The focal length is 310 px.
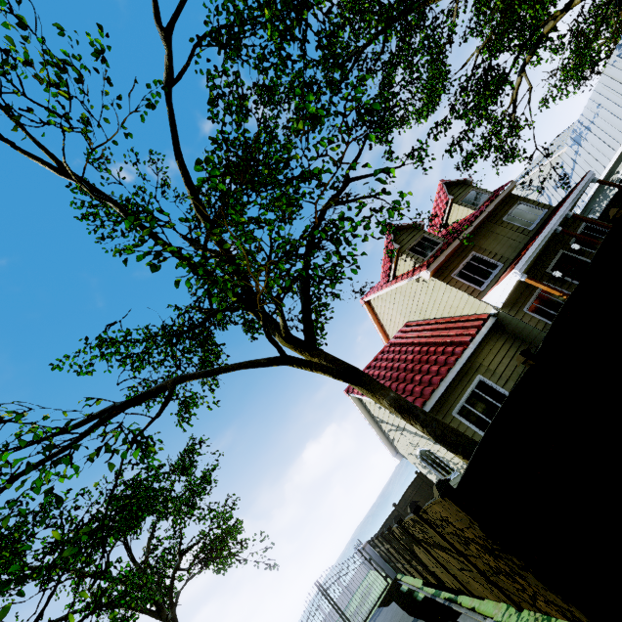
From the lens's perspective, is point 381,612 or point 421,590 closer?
point 421,590

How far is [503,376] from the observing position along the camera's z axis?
1154 cm

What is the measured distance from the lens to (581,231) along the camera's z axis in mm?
14603

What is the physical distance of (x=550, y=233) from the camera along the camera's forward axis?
11.9 m

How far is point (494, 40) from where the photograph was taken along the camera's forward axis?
1807 centimetres

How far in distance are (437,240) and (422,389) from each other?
7.65 metres

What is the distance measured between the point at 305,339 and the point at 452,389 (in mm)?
5878

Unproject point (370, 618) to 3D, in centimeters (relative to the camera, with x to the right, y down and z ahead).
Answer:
(357, 1839, 1872)

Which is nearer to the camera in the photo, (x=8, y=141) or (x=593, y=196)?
(x=8, y=141)

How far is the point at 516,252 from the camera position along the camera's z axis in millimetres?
14094

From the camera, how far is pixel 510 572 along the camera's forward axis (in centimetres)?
496

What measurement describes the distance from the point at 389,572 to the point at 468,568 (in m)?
17.2

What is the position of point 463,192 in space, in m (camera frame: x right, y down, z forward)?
(8.44, -6.58, 17.30)

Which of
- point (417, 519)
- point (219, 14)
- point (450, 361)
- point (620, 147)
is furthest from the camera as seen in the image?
point (620, 147)

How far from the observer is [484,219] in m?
15.5

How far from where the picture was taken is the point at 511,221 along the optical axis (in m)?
15.5

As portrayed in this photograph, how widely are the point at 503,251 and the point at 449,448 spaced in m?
10.5

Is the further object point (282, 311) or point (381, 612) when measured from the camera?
point (381, 612)

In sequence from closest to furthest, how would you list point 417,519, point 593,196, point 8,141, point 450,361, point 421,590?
point 417,519 → point 8,141 → point 450,361 → point 421,590 → point 593,196

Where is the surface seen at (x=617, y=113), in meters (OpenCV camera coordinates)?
(19.40, -12.45, 19.73)

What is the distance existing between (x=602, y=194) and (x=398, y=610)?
28.5 metres

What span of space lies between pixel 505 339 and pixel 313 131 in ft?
34.9

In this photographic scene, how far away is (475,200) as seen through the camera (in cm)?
1678
